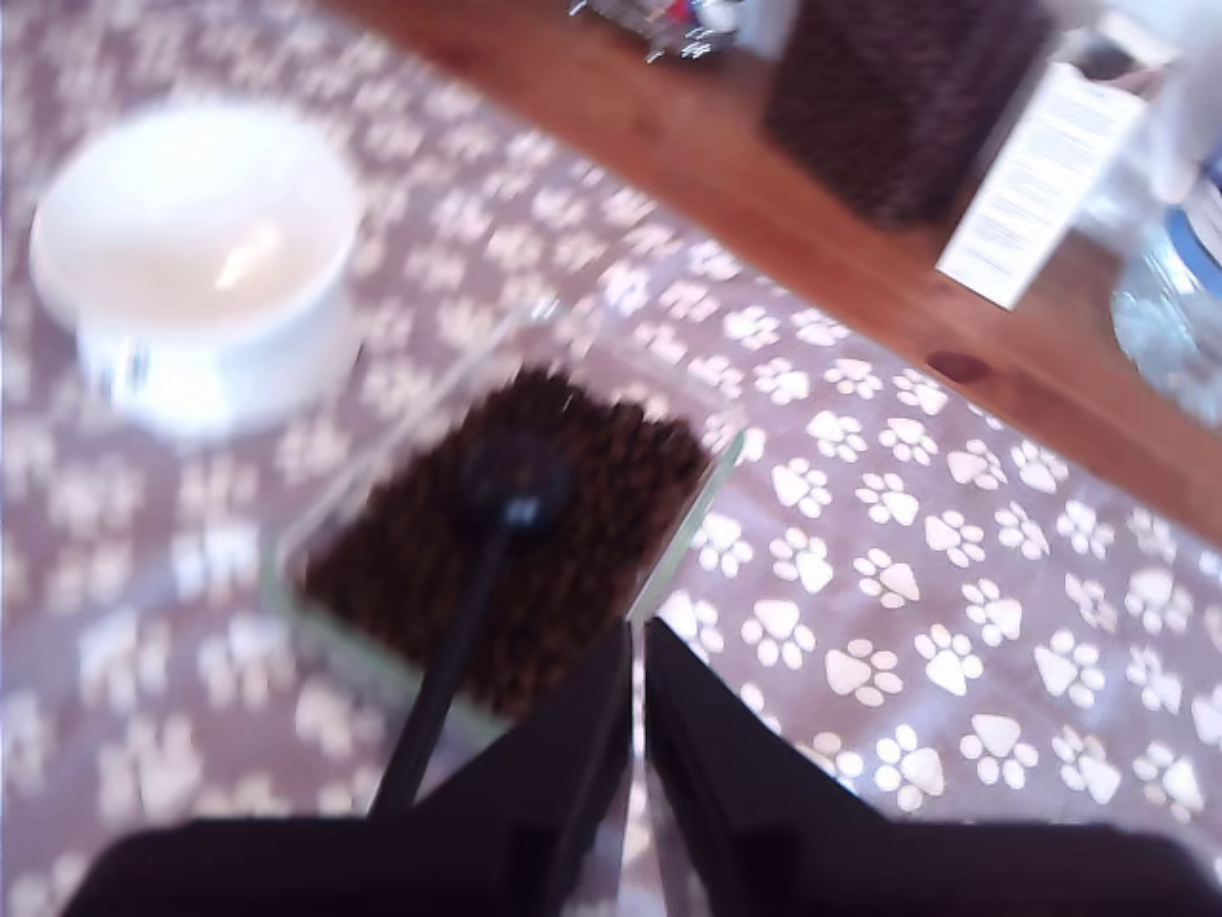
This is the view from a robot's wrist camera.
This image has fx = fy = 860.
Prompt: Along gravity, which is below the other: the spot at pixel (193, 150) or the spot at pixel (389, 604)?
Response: spot at pixel (389, 604)

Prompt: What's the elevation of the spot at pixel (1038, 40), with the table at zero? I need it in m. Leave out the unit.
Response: 0.128

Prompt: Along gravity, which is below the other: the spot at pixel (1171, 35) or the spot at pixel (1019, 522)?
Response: spot at pixel (1019, 522)

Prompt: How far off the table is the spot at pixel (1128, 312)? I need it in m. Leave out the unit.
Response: 0.016

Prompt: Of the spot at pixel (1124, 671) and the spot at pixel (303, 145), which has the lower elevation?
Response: spot at pixel (1124, 671)

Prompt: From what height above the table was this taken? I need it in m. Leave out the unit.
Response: 0.316

